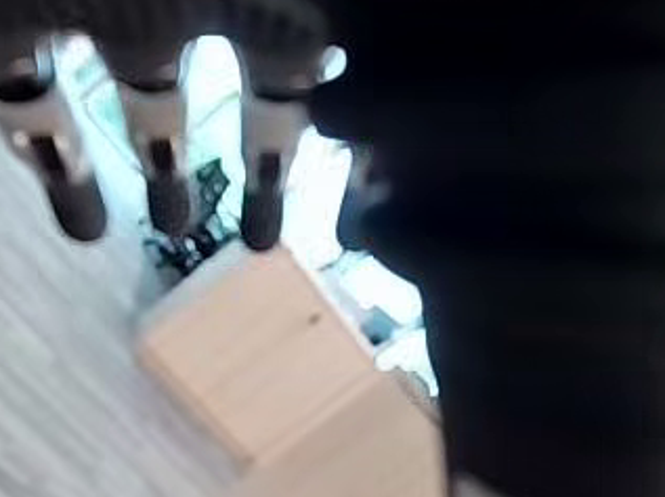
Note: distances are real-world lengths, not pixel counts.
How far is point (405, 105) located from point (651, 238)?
22 mm

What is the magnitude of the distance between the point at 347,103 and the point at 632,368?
0.115 ft

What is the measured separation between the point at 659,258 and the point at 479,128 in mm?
18

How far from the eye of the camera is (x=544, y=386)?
64 mm

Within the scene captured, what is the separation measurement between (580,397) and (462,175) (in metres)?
0.025

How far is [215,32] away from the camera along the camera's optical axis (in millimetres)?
68

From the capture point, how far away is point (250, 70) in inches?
3.30

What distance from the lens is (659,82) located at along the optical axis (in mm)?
51

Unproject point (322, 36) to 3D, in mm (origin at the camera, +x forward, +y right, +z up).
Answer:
(62, -1, 19)

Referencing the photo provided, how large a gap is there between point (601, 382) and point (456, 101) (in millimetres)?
29

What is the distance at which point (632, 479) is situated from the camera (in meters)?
0.064

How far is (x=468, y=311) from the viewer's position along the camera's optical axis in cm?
6.3

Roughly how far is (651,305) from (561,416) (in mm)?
14

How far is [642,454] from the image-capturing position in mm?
63

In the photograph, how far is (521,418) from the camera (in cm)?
6.6

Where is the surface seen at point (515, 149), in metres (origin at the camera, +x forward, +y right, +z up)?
(0.055, 0.014, 0.008)

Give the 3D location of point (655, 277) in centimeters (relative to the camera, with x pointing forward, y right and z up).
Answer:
(5.6, 2.6, -0.3)

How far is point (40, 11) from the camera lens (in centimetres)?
6.8
